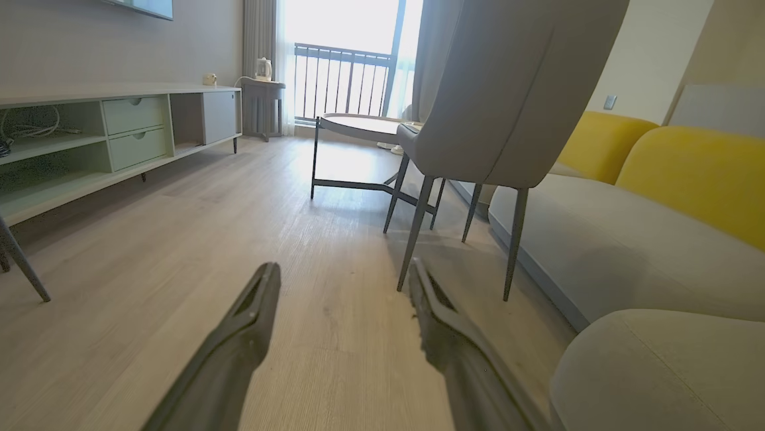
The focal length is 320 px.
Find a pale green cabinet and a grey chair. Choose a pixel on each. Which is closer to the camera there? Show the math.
Pale green cabinet: pixel (110, 132), depth ≈ 136.6 cm
Grey chair: pixel (501, 99), depth ≈ 84.5 cm
Comparison: 84.5 < 136.6
Closer to the camera: grey chair
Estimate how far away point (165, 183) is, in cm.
193.1
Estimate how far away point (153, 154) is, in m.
1.657
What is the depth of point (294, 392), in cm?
73.3
